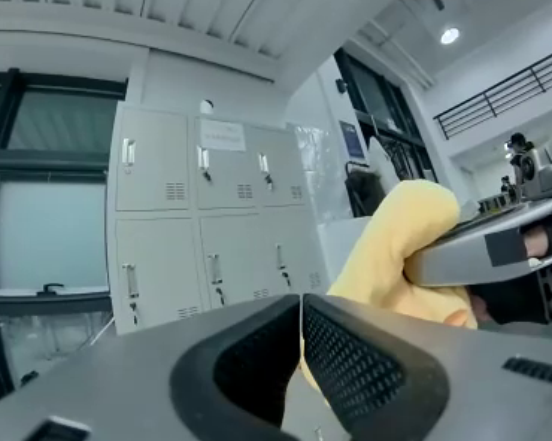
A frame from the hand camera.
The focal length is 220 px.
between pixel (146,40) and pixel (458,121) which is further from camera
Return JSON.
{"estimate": "pixel (458,121)"}

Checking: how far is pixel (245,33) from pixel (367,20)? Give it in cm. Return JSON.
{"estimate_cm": 103}

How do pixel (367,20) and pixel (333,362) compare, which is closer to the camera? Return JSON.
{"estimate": "pixel (333,362)"}

